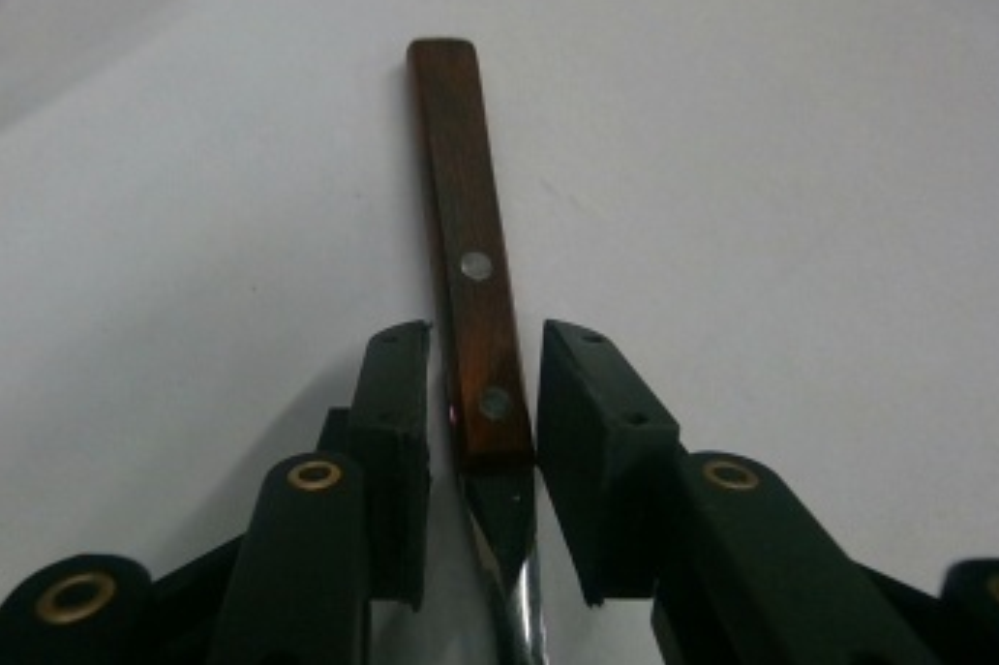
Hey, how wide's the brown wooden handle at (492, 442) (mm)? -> 13 mm
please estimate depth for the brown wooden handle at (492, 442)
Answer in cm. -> 8.9 cm
